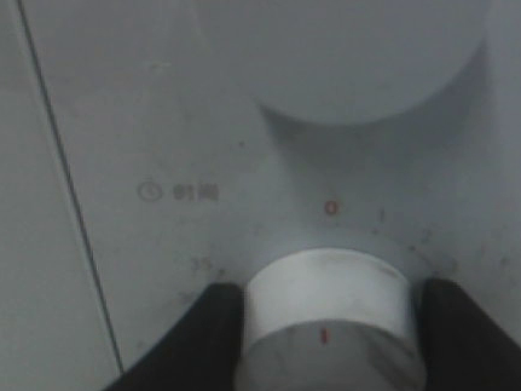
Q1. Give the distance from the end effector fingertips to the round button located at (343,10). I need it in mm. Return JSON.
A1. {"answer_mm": 68}

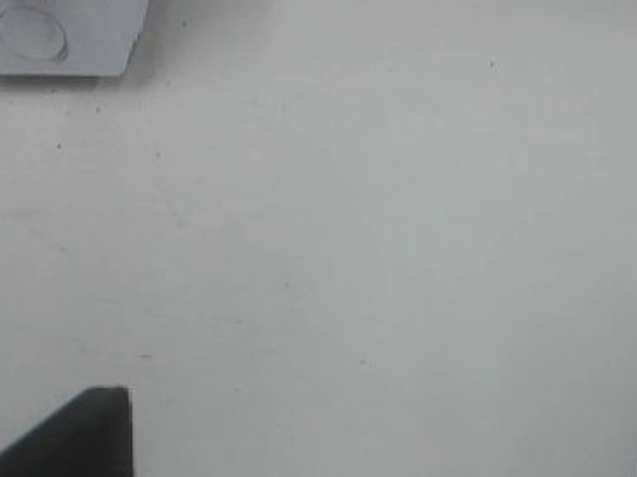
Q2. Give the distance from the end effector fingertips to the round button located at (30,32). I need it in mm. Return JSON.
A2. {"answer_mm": 435}

